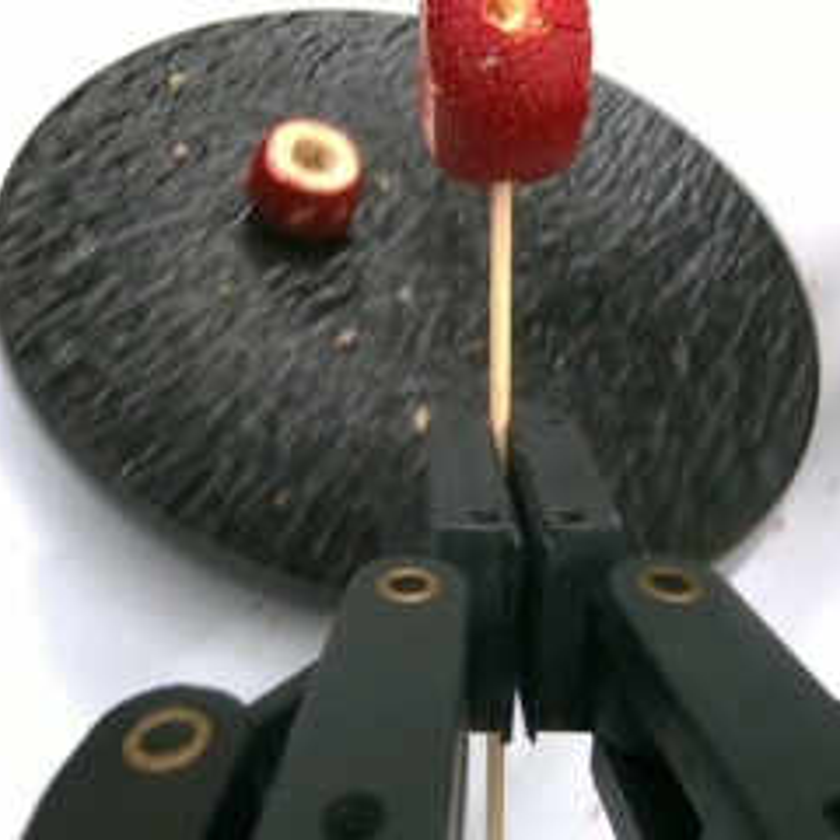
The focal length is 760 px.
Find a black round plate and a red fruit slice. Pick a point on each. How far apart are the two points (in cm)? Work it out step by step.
Black round plate: pixel (239, 358), depth ≈ 17.6 cm
Red fruit slice: pixel (505, 47), depth ≈ 8.2 cm
Offset across the image ≈ 5.7 cm
Depth offset = 17.6 − 8.2 = 9.4 cm
Distance = √(offset across the image² + depth offset²) = √(5.7² + 9.4²) = 11.0 cm
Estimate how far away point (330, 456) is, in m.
0.163
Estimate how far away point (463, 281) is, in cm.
20.7
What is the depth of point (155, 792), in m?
0.052
